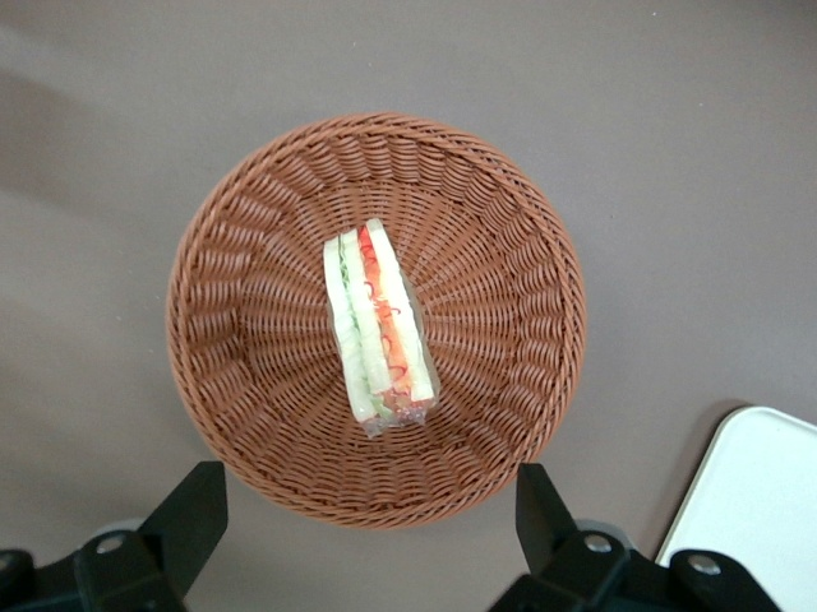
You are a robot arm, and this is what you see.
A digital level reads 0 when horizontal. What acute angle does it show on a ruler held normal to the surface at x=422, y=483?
30 degrees.

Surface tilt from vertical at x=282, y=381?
85 degrees.

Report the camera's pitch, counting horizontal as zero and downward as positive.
85 degrees.

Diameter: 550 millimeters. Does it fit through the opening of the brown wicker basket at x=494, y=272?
Nope.

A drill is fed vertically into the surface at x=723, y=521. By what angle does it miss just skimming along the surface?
89 degrees.

